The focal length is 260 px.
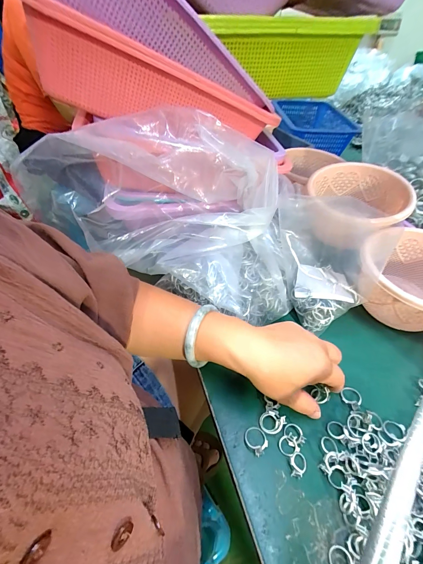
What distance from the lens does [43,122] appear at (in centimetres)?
88.7

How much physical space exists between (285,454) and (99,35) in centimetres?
43.8

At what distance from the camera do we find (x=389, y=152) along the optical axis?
1.598ft

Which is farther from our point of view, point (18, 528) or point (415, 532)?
point (415, 532)

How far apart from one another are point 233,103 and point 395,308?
0.316 metres

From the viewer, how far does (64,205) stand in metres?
0.311

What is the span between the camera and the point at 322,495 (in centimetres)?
24.5

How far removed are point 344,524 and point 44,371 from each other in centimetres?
27.8

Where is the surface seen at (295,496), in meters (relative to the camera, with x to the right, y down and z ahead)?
(0.077, 0.197, 0.241)

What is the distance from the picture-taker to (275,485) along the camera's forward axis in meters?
0.246

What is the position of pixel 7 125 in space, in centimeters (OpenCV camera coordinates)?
(-107.3, -82.1, 138.3)

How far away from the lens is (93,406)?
15.4cm

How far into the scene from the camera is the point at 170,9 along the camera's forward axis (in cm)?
23.9

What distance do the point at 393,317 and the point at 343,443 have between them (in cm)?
17.5

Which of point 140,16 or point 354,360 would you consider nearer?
point 140,16

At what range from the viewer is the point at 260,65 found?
0.354 m

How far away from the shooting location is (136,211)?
0.383m

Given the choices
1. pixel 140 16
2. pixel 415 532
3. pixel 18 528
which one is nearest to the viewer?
pixel 18 528

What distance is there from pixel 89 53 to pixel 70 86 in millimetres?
40

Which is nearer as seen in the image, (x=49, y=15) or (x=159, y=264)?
(x=49, y=15)

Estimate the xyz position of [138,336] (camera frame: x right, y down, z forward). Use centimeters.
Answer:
(-7.8, 5.8, 28.2)

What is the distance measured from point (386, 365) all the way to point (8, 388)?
384 millimetres

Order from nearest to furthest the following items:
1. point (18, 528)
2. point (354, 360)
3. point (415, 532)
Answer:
point (18, 528)
point (415, 532)
point (354, 360)
